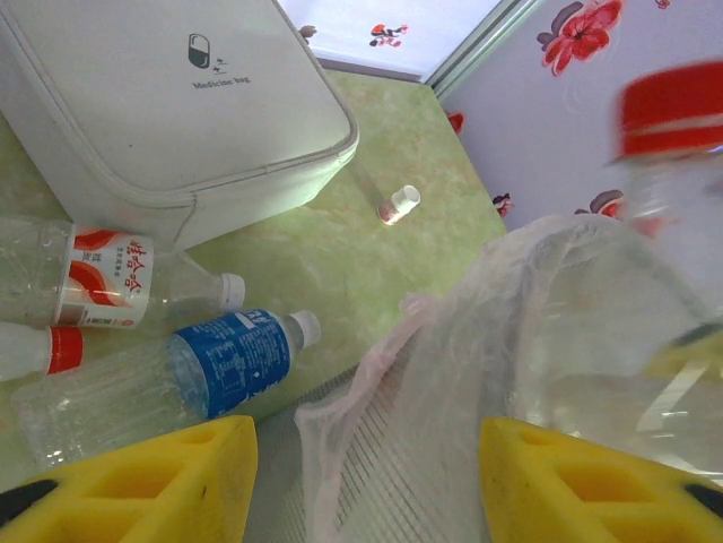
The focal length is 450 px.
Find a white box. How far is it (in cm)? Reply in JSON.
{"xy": [181, 113], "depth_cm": 32.7}
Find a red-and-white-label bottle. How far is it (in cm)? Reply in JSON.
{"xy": [107, 283], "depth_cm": 27.6}
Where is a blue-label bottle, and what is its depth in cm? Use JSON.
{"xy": [171, 373], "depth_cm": 32.7}
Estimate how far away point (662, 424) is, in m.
0.133
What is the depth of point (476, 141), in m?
0.790
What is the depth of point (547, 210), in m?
0.721
